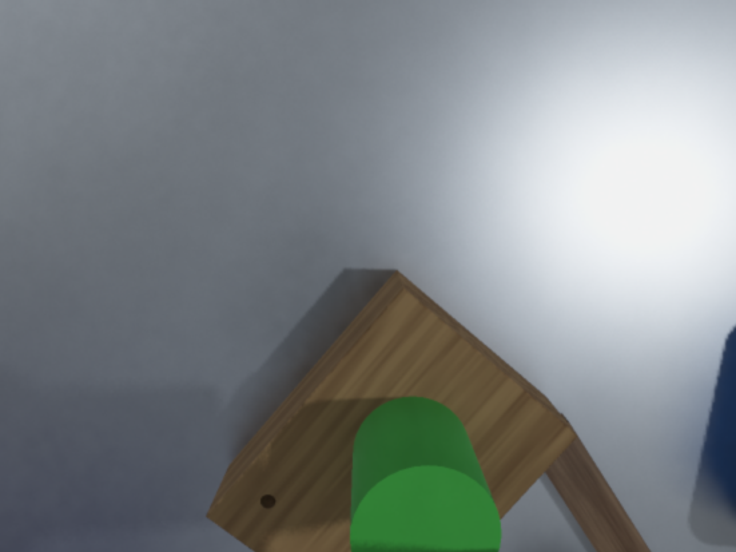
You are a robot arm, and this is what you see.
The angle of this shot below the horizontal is 82°.
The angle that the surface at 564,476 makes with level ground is 0°.
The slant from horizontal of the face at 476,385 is 0°.
